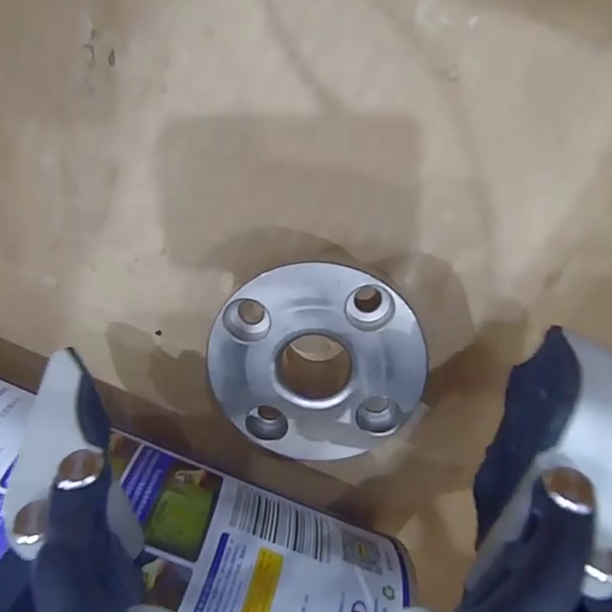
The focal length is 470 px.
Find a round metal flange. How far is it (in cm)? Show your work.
Location: (314, 349)
Opposite edges: (207, 361), (426, 361)
Apparent span = 426 - 207 = 219 px
Real span ~ 5.7 cm
Distance = focal length * real span / apparent span = 470 * 5.7 / 219 = 12.2 cm
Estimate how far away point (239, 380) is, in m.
0.126
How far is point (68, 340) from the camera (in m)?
0.147
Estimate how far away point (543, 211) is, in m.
0.121
